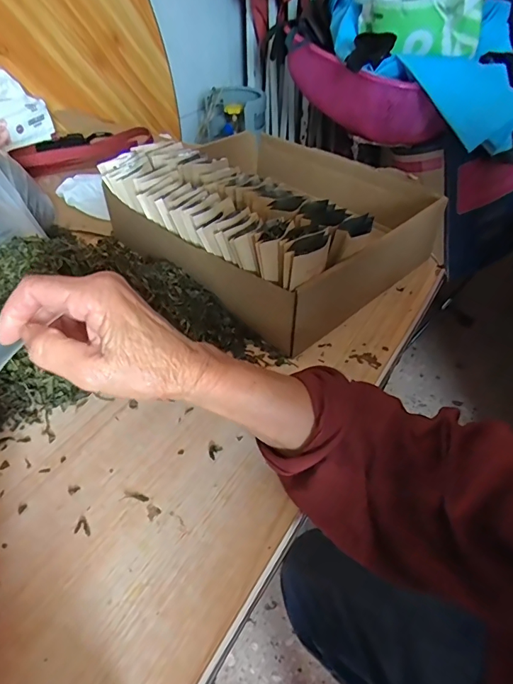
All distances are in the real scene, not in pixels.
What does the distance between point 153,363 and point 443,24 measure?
3.587 feet

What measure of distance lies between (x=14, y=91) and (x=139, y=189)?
534mm

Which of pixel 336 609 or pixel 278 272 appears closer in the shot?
pixel 278 272

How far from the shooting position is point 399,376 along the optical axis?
145.3cm

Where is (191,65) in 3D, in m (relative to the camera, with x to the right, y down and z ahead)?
(-0.250, -1.068, 1.723)

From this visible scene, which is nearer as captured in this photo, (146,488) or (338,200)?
(146,488)

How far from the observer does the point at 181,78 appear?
1.78 metres

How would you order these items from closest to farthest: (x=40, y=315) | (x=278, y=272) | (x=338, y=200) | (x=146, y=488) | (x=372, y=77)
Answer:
(x=40, y=315)
(x=146, y=488)
(x=278, y=272)
(x=338, y=200)
(x=372, y=77)

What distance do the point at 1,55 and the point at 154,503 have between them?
908 millimetres

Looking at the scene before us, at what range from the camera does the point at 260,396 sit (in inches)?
11.59

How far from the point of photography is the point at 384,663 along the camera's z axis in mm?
460

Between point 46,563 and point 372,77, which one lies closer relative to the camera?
point 46,563

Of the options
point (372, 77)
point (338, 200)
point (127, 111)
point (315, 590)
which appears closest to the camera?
point (315, 590)

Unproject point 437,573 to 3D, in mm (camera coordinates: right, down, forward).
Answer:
(121, 155, 299)

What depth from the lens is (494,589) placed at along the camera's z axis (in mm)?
287

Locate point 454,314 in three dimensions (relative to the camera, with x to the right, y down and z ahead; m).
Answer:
(0.660, -0.093, 1.487)

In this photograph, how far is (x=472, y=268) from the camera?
4.514ft

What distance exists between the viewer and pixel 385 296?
516 mm

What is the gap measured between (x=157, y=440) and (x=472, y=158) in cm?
103.7

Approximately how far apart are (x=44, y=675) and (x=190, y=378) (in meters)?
0.19

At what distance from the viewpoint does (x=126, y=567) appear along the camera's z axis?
297 millimetres

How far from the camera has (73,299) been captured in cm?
25.1

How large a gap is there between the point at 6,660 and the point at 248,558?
0.15m
